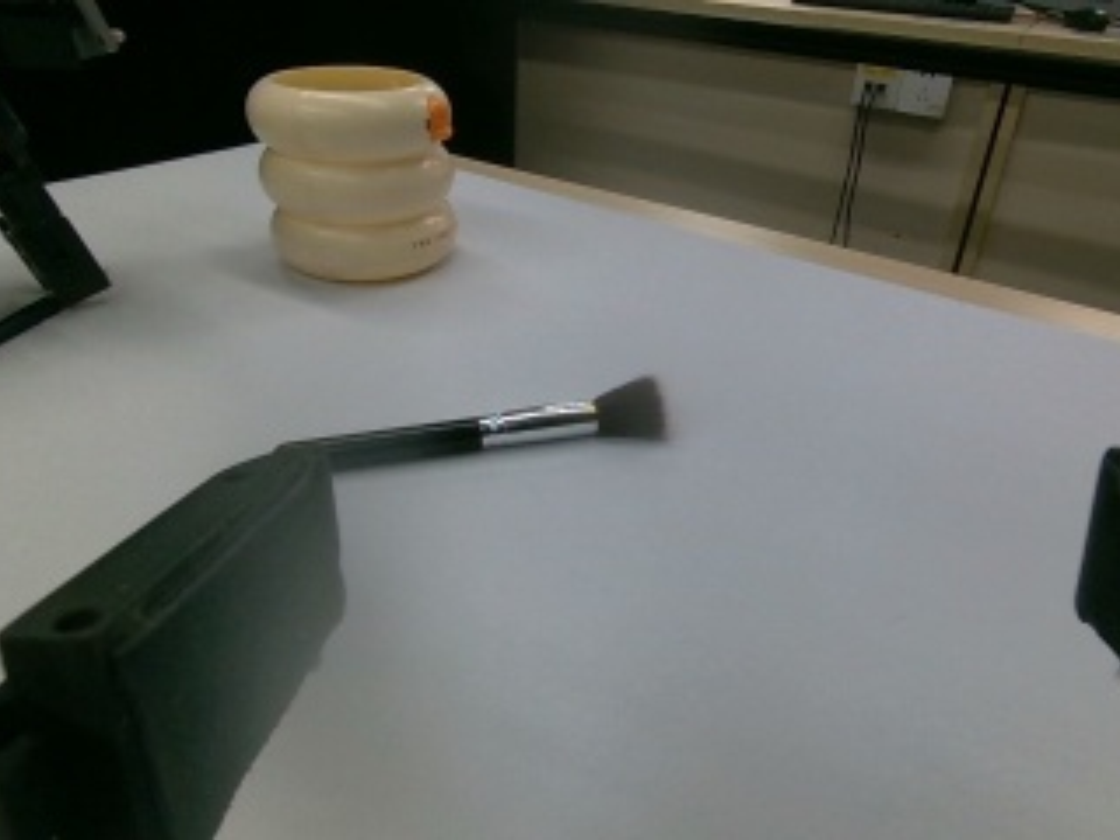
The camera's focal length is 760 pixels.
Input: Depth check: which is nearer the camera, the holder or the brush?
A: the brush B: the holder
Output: A
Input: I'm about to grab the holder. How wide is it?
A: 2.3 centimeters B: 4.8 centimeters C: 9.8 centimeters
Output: C
